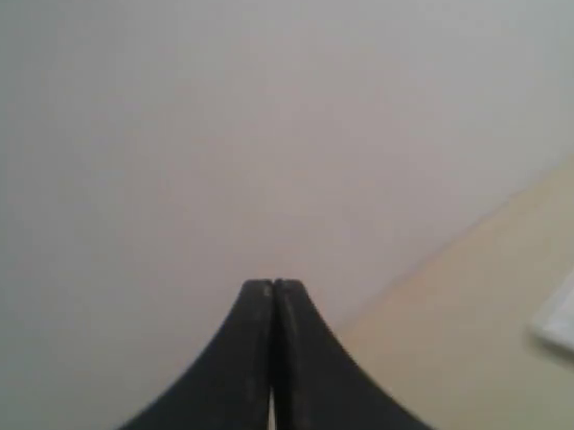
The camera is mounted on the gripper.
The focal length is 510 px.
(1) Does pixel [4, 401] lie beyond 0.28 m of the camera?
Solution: Yes
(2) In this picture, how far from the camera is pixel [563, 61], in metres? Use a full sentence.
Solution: Looking through the camera, pixel [563, 61] is about 0.774 m away.
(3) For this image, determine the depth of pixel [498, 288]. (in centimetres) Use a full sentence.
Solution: In this image, the depth of pixel [498, 288] is roughly 67.6 cm.
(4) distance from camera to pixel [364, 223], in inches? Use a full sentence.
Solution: The camera sees pixel [364, 223] at a depth of 26.6 in.
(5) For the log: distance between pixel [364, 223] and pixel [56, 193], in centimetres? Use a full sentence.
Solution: Measured in 3D, the distance from pixel [364, 223] to pixel [56, 193] is 37.3 cm.
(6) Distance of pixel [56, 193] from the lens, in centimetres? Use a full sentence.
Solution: Seen from the camera, pixel [56, 193] lies at a depth of 47.8 cm.
